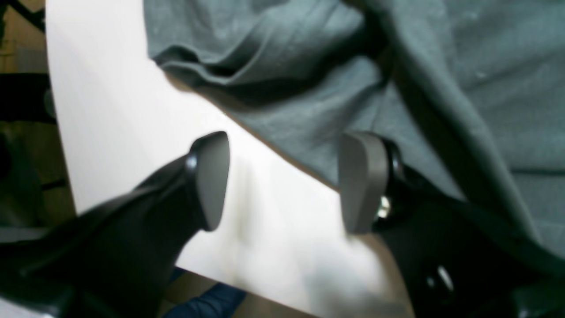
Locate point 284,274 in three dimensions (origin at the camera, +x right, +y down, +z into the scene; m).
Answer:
(-0.002, 0.068, 0.145)

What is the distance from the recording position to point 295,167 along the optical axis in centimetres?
12.9

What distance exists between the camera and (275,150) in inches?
5.21

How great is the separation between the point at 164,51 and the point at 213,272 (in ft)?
0.49

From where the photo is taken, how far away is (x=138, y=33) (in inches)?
6.13

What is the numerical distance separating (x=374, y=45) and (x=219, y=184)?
0.09 m

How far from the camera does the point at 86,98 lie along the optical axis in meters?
0.19

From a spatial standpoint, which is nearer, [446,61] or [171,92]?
[446,61]

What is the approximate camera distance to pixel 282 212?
5.40 inches

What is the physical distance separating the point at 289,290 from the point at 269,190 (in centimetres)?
6.4

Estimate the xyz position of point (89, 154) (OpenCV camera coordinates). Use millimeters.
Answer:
(-172, -6, 206)

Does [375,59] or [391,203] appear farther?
[375,59]

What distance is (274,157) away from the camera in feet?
0.43

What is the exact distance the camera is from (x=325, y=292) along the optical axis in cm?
13.6

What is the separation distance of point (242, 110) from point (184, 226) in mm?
76

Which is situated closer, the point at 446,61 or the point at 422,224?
the point at 422,224

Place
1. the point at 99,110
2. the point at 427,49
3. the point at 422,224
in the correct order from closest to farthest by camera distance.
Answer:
the point at 422,224, the point at 427,49, the point at 99,110

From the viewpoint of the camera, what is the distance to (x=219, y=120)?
0.14 m

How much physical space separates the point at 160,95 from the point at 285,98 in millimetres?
89

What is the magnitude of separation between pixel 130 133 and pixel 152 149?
0.02m

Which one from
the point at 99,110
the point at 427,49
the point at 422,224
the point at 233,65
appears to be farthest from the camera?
the point at 99,110

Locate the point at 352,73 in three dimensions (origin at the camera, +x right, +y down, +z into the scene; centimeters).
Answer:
(3.0, -4.1, 11.2)

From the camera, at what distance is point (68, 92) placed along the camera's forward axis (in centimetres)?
20.1
